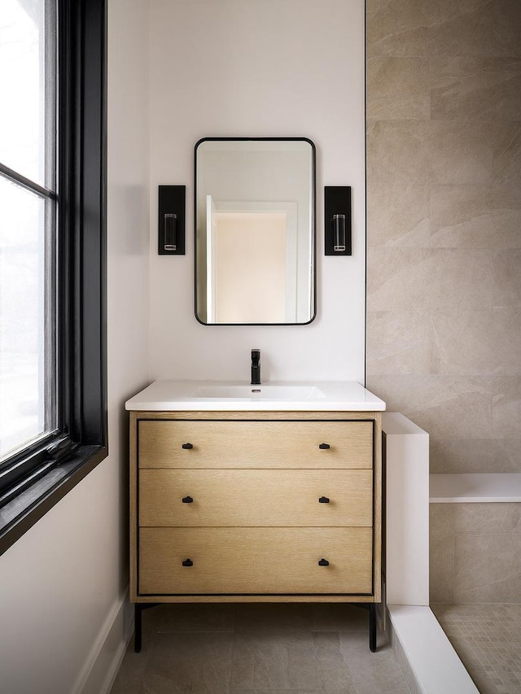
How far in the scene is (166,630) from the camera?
1.86m

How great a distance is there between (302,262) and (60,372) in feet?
3.84

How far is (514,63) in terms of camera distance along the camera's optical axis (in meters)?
2.21

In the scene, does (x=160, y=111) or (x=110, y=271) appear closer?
(x=110, y=271)

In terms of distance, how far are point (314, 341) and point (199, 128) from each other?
1.10 meters

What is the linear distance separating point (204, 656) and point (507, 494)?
1.33 meters

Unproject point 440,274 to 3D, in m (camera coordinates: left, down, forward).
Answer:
(-0.82, -0.33, 2.22)

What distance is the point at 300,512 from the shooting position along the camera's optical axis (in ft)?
5.57

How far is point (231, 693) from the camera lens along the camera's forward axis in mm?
1538

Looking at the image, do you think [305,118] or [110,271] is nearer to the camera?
[110,271]

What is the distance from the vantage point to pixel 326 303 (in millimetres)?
2232

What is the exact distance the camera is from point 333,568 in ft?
5.58

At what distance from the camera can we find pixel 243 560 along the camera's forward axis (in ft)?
5.57

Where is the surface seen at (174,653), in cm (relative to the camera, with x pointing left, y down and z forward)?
(30, 108, 172)

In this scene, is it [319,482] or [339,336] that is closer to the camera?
[319,482]

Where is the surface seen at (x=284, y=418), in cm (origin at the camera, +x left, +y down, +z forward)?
(-8, 25, 169)

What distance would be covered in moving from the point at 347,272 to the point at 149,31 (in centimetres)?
140

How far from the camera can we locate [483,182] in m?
2.22

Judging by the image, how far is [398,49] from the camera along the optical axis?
2.21 metres

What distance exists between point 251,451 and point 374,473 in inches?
17.0

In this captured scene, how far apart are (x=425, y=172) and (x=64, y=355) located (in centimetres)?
174
